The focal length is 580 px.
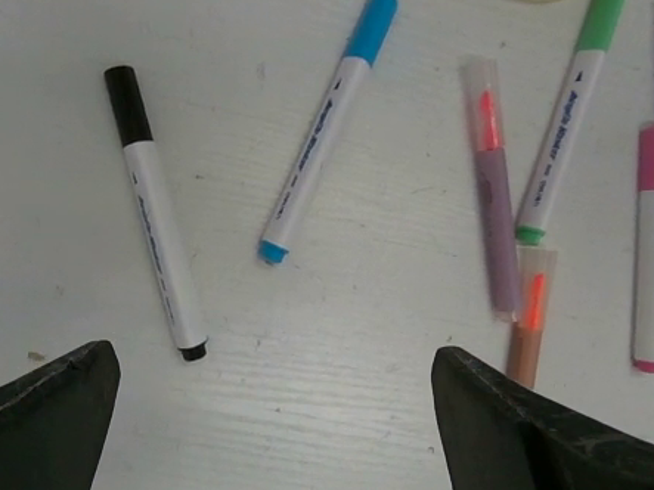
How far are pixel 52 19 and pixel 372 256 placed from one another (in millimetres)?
164

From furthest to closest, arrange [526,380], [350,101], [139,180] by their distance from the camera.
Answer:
[526,380] → [350,101] → [139,180]

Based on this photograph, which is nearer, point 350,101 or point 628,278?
point 350,101

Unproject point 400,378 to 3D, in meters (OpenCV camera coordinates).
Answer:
(0.035, 0.063, 0.273)

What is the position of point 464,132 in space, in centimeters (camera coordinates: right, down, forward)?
(6.3, -5.1, 27.5)

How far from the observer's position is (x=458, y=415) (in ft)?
0.410

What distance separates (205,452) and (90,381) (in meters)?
0.139

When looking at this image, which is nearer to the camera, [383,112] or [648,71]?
[383,112]

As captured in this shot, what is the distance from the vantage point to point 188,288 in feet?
0.795

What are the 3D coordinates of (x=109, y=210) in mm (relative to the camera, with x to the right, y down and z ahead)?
(-90, -14, 238)

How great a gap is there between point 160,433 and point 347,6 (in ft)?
0.666

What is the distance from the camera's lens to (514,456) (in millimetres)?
94

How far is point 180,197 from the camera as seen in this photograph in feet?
0.802

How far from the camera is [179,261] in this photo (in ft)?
0.788

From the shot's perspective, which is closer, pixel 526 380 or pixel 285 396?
pixel 285 396

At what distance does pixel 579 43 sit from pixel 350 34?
11.1 centimetres

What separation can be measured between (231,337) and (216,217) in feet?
0.173

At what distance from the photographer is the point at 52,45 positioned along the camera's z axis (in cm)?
22.9

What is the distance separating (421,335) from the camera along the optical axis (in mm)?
275

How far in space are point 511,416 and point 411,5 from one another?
8.50 inches

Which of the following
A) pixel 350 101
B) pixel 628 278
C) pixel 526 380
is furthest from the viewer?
pixel 628 278

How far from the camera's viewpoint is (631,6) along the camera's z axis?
0.293 m

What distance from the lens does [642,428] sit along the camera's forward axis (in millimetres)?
309
